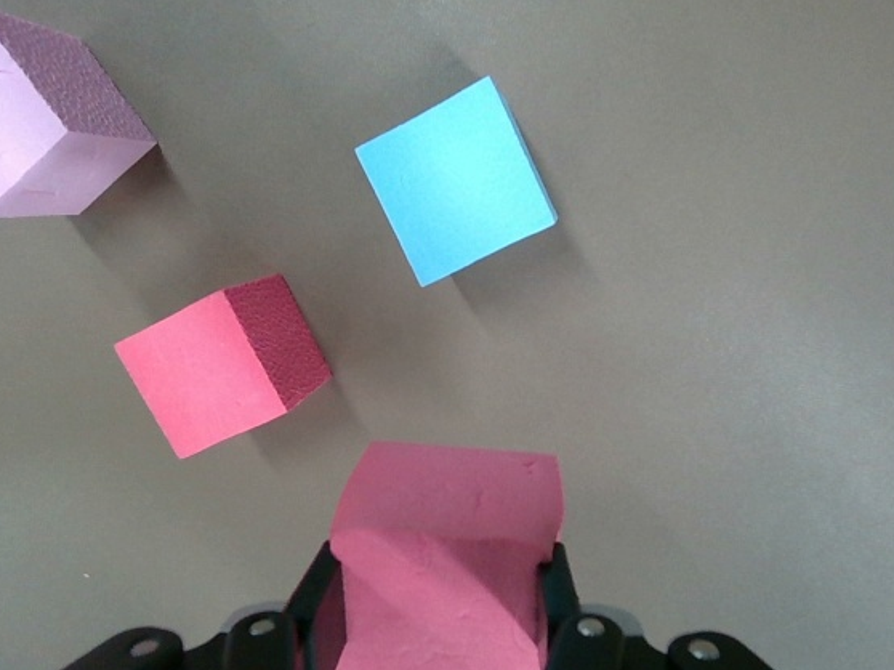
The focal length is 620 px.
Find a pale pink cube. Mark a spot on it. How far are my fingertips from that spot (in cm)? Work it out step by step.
Where the fingertips would meet: pixel (441, 597), depth: about 16.4 cm
Pale pink cube: pixel (53, 132), depth: about 25.4 cm
Ahead = object depth - fingertip depth = 25.4 - 16.4 = 9.0 cm
Right of the fingertips: about -16.6 cm
Down from the fingertips: about -15.7 cm
Distance = sqrt(ahead^2 + right^2 + down^2) = sqrt(9.0^2 + (-16.6)^2 + (-15.7)^2) = 24.6 cm
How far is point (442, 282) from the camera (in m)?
0.310
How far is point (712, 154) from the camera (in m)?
0.280
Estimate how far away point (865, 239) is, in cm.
28.1
